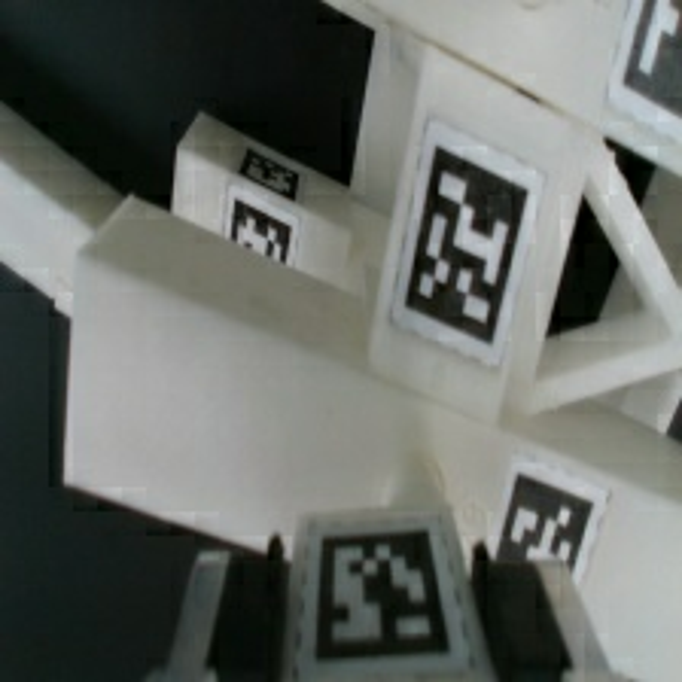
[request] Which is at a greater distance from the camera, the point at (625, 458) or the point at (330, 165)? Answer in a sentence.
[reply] I'd go with the point at (330, 165).
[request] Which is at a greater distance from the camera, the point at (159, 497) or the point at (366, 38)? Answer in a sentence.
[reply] I'd go with the point at (366, 38).
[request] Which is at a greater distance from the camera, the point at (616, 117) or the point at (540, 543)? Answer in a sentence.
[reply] I'd go with the point at (540, 543).
